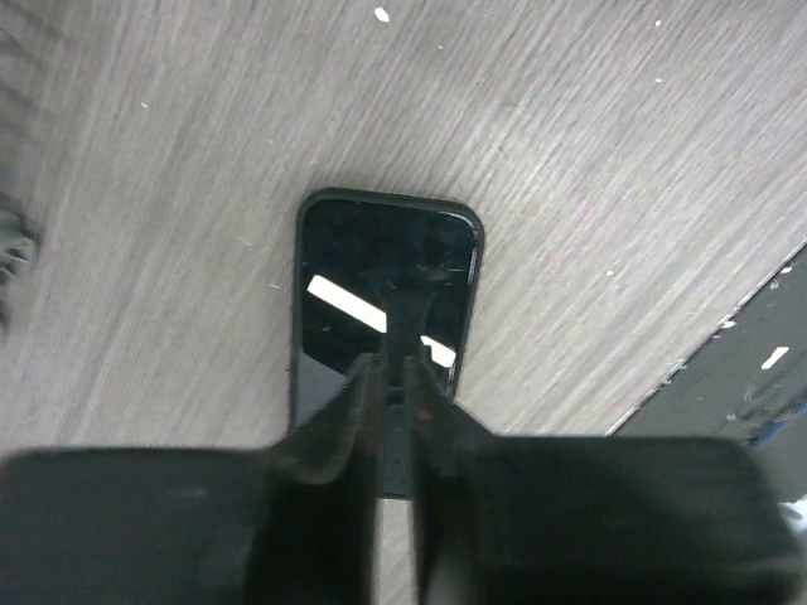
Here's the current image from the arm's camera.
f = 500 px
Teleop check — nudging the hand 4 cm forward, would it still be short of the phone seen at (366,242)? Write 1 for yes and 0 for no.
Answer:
1
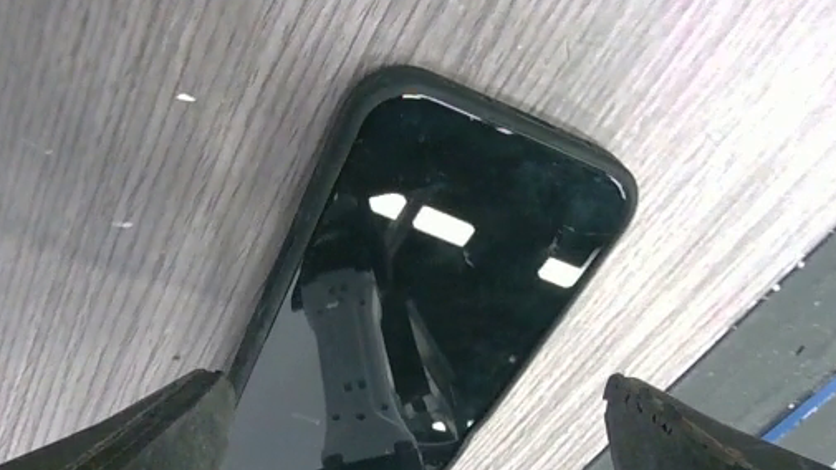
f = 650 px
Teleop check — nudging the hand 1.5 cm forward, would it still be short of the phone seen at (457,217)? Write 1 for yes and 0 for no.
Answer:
1
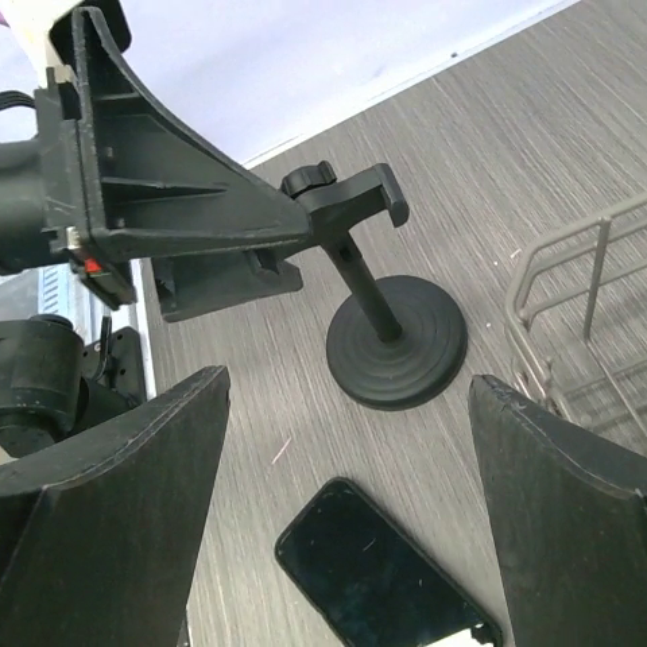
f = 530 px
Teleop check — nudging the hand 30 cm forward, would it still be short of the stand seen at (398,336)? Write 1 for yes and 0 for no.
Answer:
0
